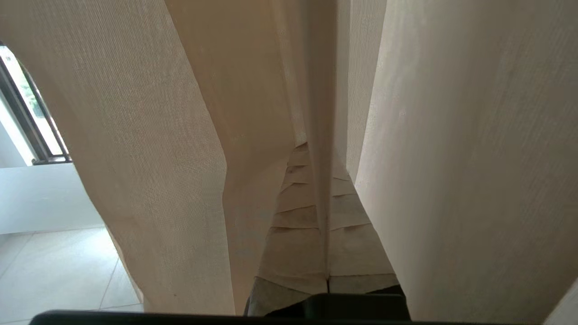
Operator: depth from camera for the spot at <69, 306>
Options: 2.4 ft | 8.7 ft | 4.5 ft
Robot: 4.5 ft
